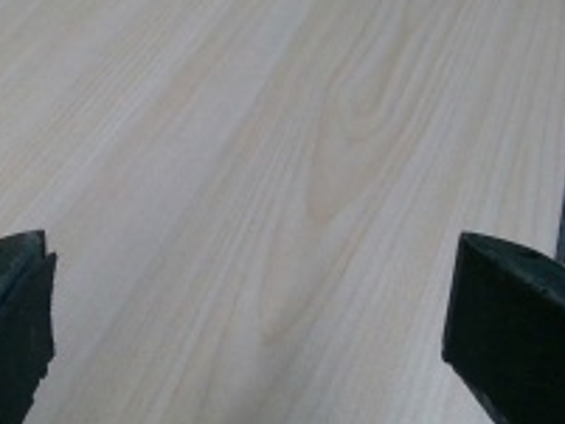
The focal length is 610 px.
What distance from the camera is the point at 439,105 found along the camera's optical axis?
228mm

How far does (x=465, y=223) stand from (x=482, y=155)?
0.103 ft

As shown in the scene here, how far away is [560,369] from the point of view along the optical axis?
8.0 cm

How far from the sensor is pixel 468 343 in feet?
0.325

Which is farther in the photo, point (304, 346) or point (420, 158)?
point (420, 158)

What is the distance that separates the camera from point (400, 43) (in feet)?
0.807

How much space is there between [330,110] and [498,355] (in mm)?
137

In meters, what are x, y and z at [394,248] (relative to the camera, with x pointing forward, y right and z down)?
(0.186, 0.032, 0.011)

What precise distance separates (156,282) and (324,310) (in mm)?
47

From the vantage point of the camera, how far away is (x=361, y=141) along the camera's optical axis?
211 mm

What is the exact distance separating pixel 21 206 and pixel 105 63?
0.067 m

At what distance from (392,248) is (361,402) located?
50 mm

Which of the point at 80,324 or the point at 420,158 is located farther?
the point at 420,158

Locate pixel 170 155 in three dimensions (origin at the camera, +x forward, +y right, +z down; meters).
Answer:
(0.192, -0.036, -0.018)

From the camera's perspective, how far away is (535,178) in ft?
0.703

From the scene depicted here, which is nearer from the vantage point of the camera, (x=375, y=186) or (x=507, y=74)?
(x=375, y=186)

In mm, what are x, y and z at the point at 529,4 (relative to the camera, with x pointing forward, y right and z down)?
(276, 103, -87)

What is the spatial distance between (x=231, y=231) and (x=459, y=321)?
90 millimetres

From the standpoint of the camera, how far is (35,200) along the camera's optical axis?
173 millimetres

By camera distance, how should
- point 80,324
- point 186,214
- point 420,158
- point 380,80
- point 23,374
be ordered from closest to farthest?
point 23,374
point 80,324
point 186,214
point 420,158
point 380,80

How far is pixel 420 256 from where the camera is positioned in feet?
0.611

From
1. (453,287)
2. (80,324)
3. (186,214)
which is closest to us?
(453,287)

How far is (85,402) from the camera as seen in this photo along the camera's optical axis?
0.464ft
